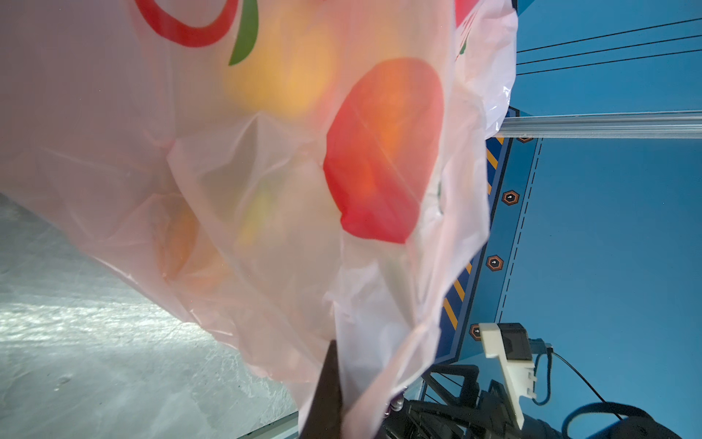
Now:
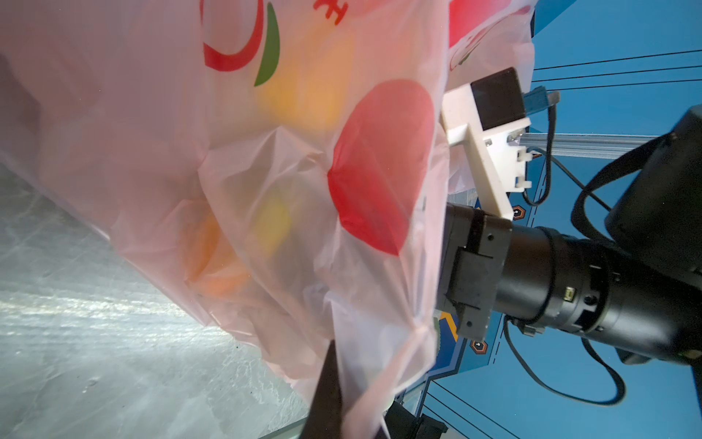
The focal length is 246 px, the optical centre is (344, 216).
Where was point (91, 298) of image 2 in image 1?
[56, 294]
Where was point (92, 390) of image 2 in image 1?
[65, 388]
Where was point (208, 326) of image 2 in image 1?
[188, 322]
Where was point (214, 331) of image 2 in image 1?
[194, 326]
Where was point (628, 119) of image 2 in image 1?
[617, 96]
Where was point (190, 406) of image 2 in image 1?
[174, 401]
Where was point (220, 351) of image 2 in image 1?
[202, 345]
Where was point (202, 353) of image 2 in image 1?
[182, 348]
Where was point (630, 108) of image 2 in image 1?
[618, 85]
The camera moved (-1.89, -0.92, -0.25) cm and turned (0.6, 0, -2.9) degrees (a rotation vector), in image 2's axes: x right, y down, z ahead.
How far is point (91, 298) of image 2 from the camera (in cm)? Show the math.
In image 1: (56, 294)
Lens distortion: small
Without the rotation = (56, 294) rotated by (-0.6, 0, 2.9) degrees = (51, 282)
Disparity in x = 51 - 91 = -40 px
Pixels from centre = 51 - 344 = -293 px
Depth = (focal length * move right - pixels from centre * move ahead) / disparity = (246 * (-1.89) - (-293) * (-0.25)) / (-40) = (-464.94 - 73.25) / (-40) = -538.19 / (-40) = 13.5 cm
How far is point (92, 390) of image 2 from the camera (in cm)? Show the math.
In image 1: (65, 388)
Lens distortion: small, but non-square pixels can throw off triangulation
Depth by eye: about 14.5 cm
